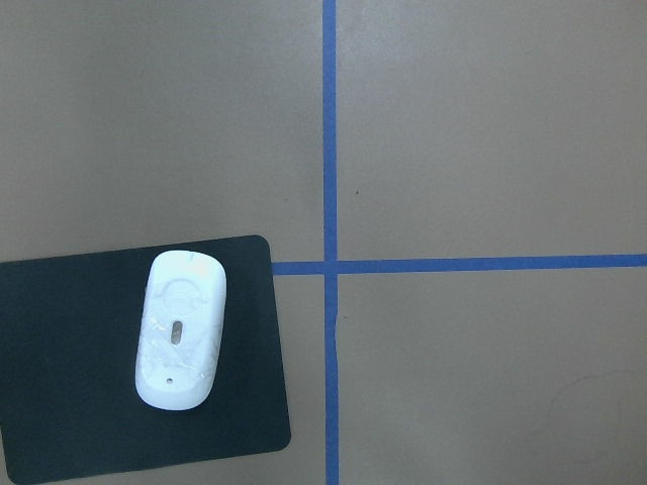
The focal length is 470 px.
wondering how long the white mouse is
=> 11.0 cm
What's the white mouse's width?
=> 5.4 cm
